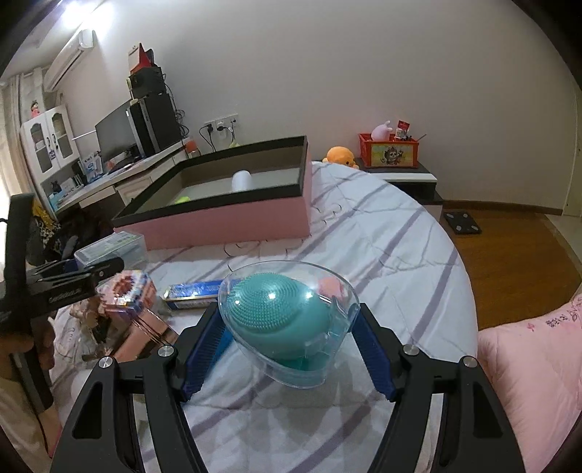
What's the depth to the spot at pixel column 274, row 112? 1.185 m
Give me the depth of the spot at pixel column 418, row 262. 0.172 m
Would you say the spot at pixel column 302, row 418 sits under 0.2 m away from the camera? Reply YES or NO. YES
how far away is the spot at pixel column 309, row 128 from the camera in this shot 1.226 m
